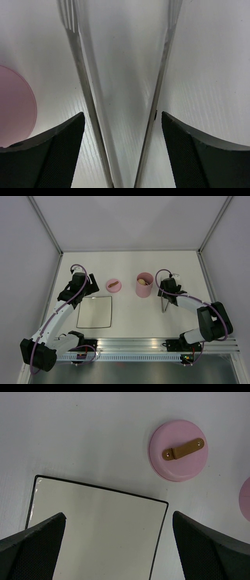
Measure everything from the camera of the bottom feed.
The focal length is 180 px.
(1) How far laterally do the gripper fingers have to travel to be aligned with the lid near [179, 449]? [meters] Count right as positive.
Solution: 0.100
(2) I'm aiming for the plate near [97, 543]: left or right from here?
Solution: left
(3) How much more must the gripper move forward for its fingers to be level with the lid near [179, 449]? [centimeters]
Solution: 16.5
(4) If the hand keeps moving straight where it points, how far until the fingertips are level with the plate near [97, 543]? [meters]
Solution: 0.048
